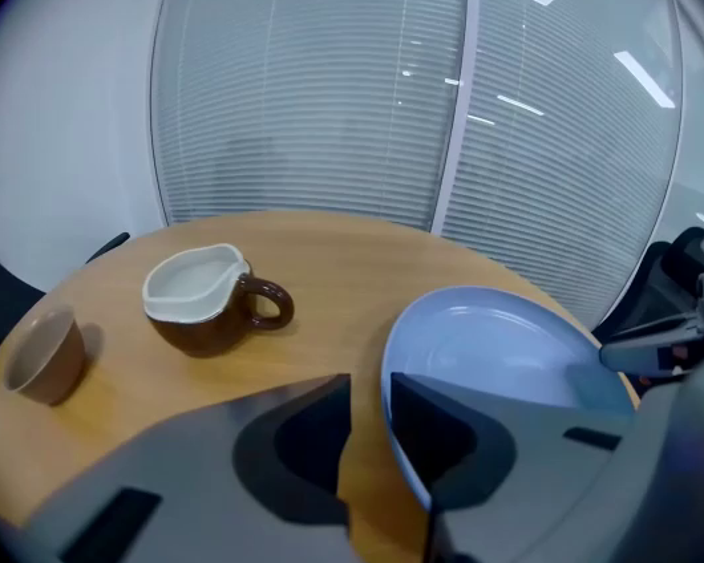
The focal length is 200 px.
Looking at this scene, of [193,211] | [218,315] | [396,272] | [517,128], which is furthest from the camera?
[193,211]

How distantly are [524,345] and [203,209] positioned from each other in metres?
0.956

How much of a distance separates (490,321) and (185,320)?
0.273 m

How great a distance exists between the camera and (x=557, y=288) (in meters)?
0.566

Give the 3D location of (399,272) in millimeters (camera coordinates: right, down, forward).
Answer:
(69, -13, 288)

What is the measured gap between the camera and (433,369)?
0.148 meters

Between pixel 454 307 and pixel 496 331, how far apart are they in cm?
5.2

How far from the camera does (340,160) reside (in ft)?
1.656

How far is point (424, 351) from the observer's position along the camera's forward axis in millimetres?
158

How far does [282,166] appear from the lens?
1.761ft

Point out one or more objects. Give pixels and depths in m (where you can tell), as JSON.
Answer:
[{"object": "small beige cup", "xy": [43, 353]}, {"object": "plate", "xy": [504, 353], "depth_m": 0.155}]

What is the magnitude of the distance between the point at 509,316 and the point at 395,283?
0.483 feet

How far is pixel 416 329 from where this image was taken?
165mm

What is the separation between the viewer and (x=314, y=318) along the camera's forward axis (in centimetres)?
20.3

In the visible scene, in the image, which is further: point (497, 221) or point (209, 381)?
point (497, 221)

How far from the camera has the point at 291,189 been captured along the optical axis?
572mm

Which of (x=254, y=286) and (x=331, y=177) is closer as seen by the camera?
(x=254, y=286)

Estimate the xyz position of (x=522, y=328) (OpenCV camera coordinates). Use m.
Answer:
(0.188, 0.054, 0.175)
